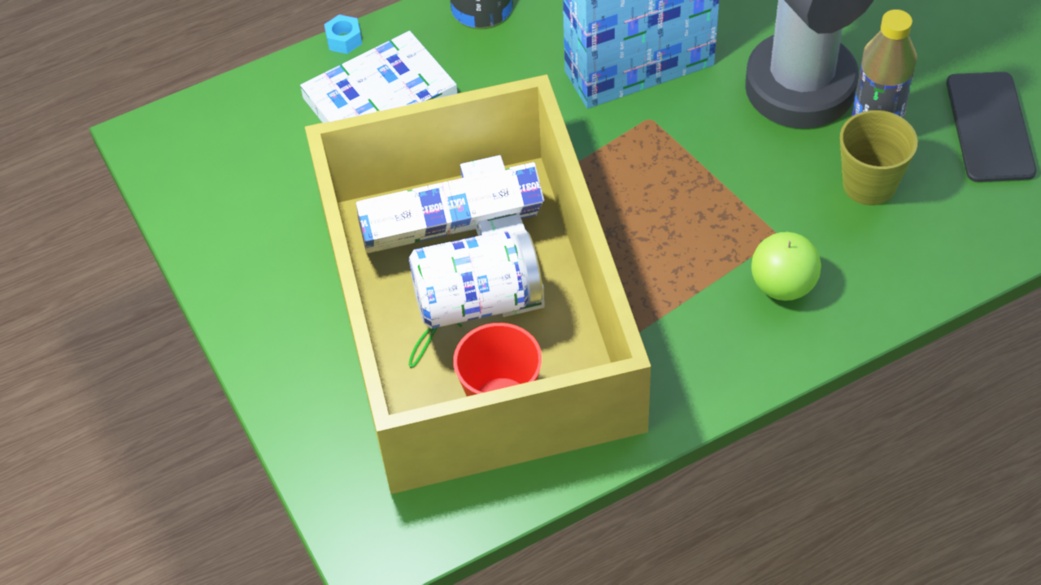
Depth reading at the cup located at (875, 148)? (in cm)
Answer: 184 centimetres
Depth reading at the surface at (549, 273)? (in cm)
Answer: 179 centimetres
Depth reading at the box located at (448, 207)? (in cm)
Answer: 174 centimetres
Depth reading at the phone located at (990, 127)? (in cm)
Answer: 187 centimetres
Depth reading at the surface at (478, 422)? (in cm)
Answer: 158 centimetres
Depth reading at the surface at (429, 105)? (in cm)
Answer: 178 centimetres
